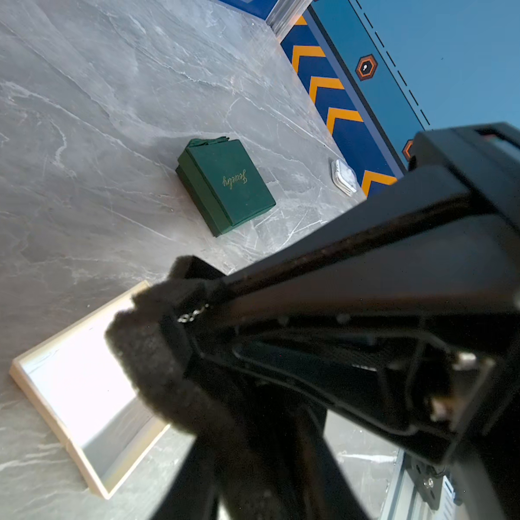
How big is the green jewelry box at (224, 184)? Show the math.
Physical span ≈ 9.5 cm
Opposite edges: (198, 139), (245, 221)
Span in pixels = √((245 − 198)² + (221 − 139)²) = 95 px
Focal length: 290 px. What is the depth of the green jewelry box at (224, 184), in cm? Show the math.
Depth = focal length × physical span ÷ span in pixels = 290 × 9.5 ÷ 95 = 29.0 cm
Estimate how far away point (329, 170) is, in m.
0.561
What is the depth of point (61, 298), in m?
0.203
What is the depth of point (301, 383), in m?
0.087
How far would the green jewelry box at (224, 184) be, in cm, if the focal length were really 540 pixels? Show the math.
Depth = focal length × physical span ÷ span in pixels = 540 × 9.5 ÷ 95 = 54.0 cm
